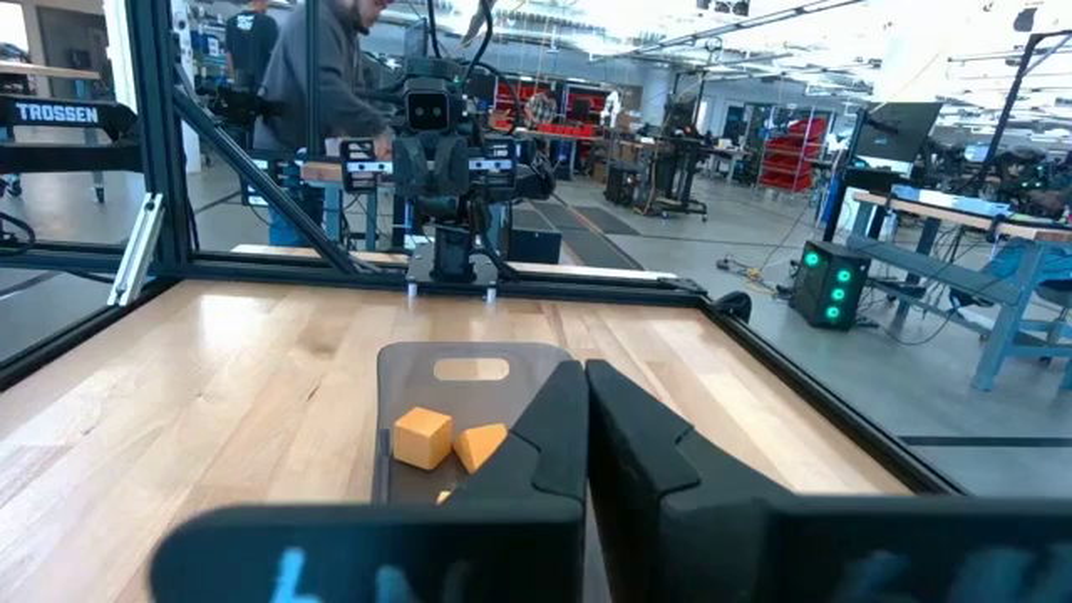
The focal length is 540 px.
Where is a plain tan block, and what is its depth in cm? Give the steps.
Position in the image: (422, 427)
Edge pixels: (394, 430), (449, 446)
Span in pixels = √((449 − 394)² + (446 − 430)²) = 57 px
True span ≈ 4.1 cm
Distance = focal length × true span ÷ span in pixels = 540 × 4.1 ÷ 57 = 38.8 cm
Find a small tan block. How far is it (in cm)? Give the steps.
Position in the image: (478, 441)
Edge pixels: (461, 459), (496, 424)
Span in pixels = √((496 − 461)² + (459 − 424)²) = 49 px
True span ≈ 3.5 cm
Distance = focal length × true span ÷ span in pixels = 540 × 3.5 ÷ 49 = 38.6 cm
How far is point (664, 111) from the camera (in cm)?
537.0
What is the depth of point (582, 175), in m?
5.954
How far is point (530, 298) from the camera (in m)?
0.778
